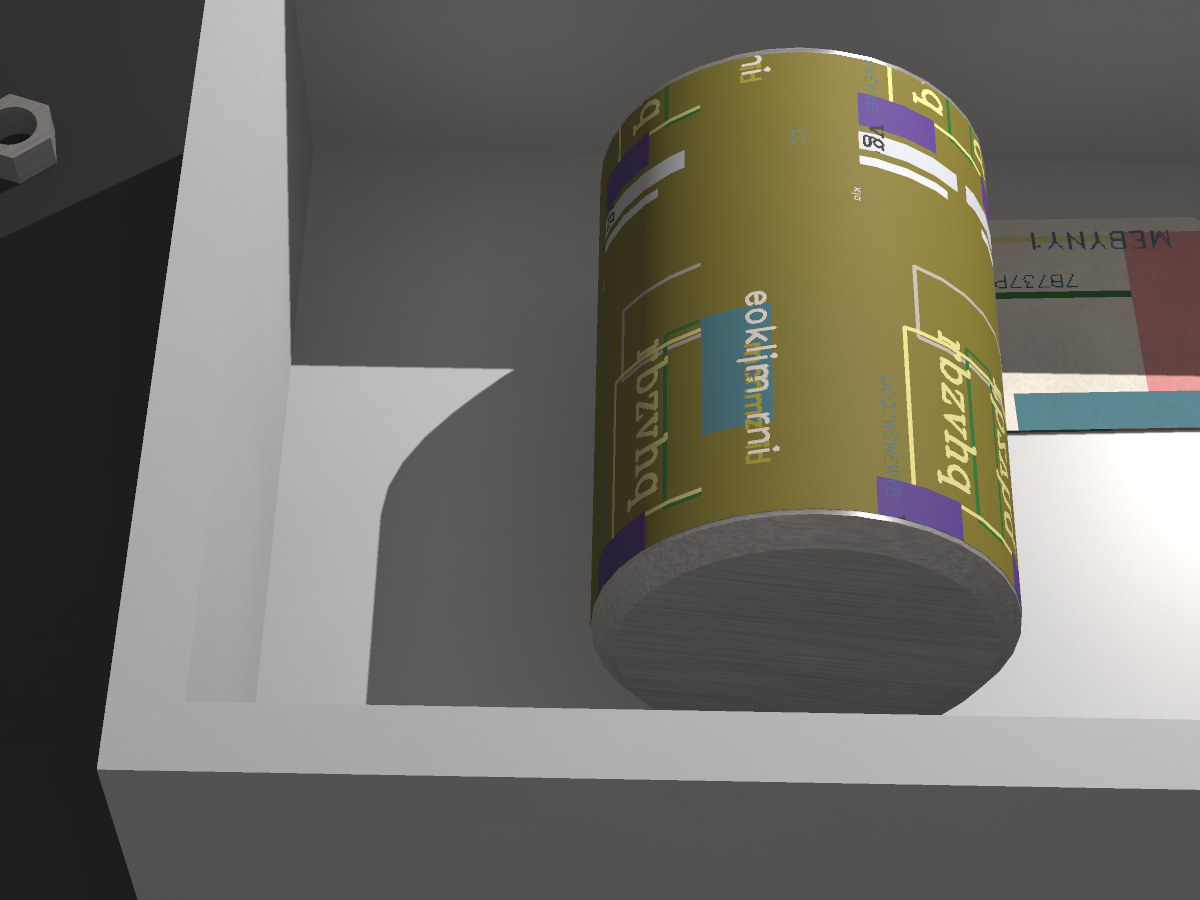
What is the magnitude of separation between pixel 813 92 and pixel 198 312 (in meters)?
0.118

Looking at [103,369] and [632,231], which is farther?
[103,369]

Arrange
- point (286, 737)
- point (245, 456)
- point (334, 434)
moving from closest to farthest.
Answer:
1. point (286, 737)
2. point (245, 456)
3. point (334, 434)

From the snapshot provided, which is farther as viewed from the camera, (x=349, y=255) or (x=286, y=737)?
(x=349, y=255)

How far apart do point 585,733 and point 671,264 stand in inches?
3.89

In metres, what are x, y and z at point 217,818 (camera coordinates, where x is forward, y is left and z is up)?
(0.419, 0.060, -0.058)

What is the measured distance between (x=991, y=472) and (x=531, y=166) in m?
0.154

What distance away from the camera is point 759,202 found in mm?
470

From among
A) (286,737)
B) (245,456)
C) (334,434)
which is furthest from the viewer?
(334,434)

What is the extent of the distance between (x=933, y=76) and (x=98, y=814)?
0.734 ft

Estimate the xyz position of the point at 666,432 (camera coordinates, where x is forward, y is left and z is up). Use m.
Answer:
(0.452, -0.011, 0.003)

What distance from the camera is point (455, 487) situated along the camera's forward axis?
1.717ft

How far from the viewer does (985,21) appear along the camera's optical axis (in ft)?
1.764

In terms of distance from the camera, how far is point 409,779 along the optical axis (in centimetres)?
40.7

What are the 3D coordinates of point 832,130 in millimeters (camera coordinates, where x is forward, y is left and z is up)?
(479, -42, 57)

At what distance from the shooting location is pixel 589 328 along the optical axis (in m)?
0.546

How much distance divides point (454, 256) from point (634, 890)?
16.7 cm

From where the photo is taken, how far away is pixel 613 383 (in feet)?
1.553

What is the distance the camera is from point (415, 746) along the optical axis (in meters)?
0.409

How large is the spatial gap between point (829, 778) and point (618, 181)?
140 millimetres

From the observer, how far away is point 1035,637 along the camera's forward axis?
50.4 cm

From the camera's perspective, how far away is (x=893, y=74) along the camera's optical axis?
49.1 cm

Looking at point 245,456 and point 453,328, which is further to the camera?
point 453,328
